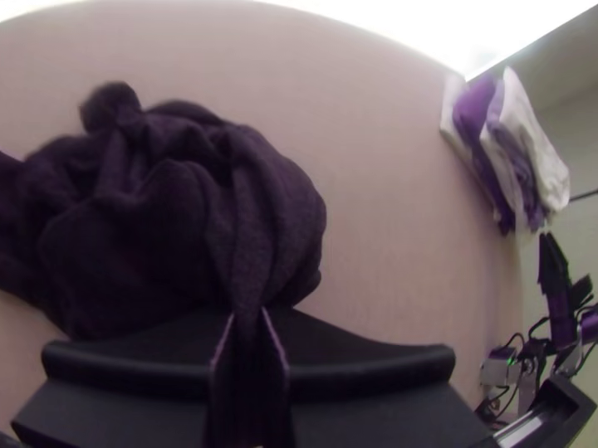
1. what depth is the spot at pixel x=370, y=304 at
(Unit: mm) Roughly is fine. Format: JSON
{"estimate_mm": 308}
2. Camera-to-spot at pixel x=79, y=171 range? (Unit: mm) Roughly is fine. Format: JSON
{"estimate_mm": 165}
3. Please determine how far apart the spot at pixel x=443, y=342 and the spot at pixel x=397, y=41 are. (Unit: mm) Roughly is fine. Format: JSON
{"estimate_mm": 572}
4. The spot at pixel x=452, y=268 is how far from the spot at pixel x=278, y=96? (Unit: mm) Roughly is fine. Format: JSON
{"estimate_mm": 353}
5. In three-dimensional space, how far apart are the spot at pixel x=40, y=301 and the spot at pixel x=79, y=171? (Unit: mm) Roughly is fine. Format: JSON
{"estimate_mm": 108}
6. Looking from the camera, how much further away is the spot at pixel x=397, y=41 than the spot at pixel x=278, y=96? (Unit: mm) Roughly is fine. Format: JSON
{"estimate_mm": 192}
